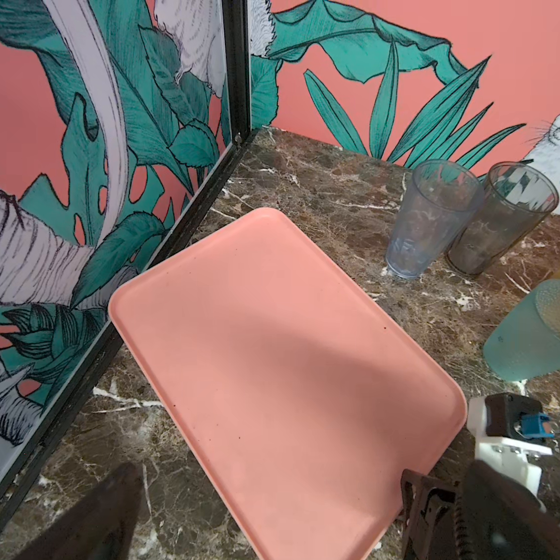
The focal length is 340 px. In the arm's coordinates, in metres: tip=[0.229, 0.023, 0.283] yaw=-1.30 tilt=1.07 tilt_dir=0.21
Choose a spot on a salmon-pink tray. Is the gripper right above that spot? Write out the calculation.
Salmon-pink tray: pixel (310, 402)
Going straight down, the gripper lands at: (262, 518)
Offset right in the picture ≈ 0.048 m
Offset up in the picture ≈ 0.103 m
Picture right, in the arm's axes = (cos(yaw), sin(yaw)) = (cos(-1.30), sin(-1.30)) = (0.267, -0.964)
Picture up, in the arm's axes = (-sin(yaw), cos(yaw)) = (0.964, 0.267)
Move = offset right · picture right + offset up · picture up = 0.048 · (0.267, -0.964) + 0.103 · (0.964, 0.267) = (0.112, -0.019) m
Goal = tip + move = (0.229, 0.023) + (0.112, -0.019) = (0.341, 0.004) m
Length of the move = √(0.112² + (-0.019)²) = 0.114 m
Lined up (within 0.02 m)? 0.114 ≥ 0.02, so no
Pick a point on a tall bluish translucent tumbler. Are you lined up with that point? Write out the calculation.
Tall bluish translucent tumbler: pixel (558, 327)
Going straight down, the gripper lands at: (262, 518)
Offset right in the picture ≈ 0.280 m
Offset up in the picture ≈ 0.142 m
Picture right, in the arm's axes = (cos(yaw), sin(yaw)) = (cos(-1.30), sin(-1.30)) = (0.267, -0.964)
Picture up, in the arm's axes = (-sin(yaw), cos(yaw)) = (0.964, 0.267)
Move = offset right · picture right + offset up · picture up = 0.280 · (0.267, -0.964) + 0.142 · (0.964, 0.267) = (0.212, -0.232) m
Goal = tip + move = (0.229, 0.023) + (0.212, -0.232) = (0.441, -0.209) m
Length of the move = √(0.212² + (-0.232)²) = 0.314 m
Lined up (within 0.02 m)? 0.314 ≥ 0.02, so no
